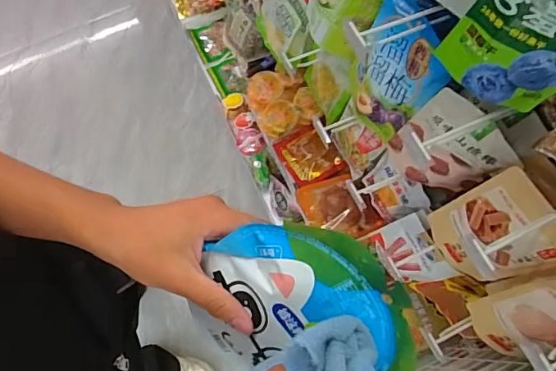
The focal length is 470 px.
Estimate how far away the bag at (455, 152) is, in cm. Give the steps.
Edge pixels: (441, 90), (515, 164)
Actual size ≈ 17.0 cm
Size in pixels = √((515 − 441)² + (164 − 90)²) = 105 px
Depth = focal length × actual size / size in pixels = 470 × 17.0 / 105 = 76.1 cm
